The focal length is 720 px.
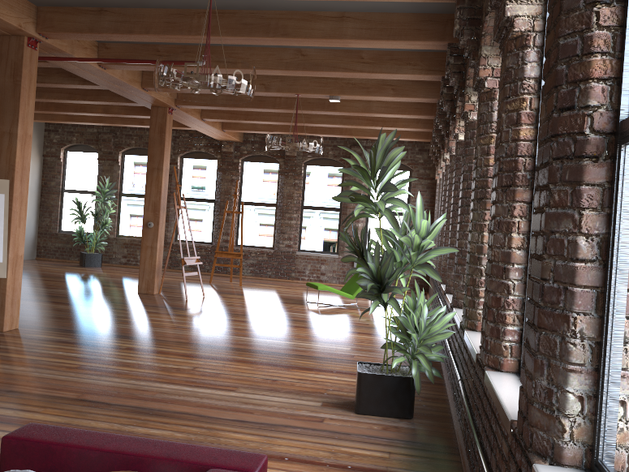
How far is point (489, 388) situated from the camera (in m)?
3.43

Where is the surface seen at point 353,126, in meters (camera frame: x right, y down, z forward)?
(0.68, -1.94, 12.71)

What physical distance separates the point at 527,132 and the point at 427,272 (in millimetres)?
1592

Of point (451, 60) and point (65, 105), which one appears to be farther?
point (65, 105)

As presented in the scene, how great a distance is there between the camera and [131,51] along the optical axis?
340 inches

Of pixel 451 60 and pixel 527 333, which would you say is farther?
pixel 451 60

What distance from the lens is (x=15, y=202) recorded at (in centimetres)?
733

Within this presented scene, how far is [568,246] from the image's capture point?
2.24m

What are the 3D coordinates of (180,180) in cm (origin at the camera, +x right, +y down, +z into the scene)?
(-315, -131, 1676)

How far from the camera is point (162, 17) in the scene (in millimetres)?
7057

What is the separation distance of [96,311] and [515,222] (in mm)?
6967

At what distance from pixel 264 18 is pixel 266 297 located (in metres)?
6.57

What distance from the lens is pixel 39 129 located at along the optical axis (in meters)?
16.8

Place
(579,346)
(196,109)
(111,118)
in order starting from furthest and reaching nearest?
(111,118) > (196,109) > (579,346)

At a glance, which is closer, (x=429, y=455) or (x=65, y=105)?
(x=429, y=455)

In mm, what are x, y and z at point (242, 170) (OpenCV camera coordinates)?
(-1674, -1512, 16550)

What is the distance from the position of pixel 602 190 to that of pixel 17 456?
2019mm

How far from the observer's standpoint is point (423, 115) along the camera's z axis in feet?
36.3

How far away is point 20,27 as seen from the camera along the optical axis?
697cm

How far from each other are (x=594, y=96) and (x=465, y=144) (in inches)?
179

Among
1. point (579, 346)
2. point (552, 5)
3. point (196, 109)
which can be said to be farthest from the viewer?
point (196, 109)

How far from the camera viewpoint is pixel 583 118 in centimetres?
221

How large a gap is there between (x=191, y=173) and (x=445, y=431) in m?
12.6
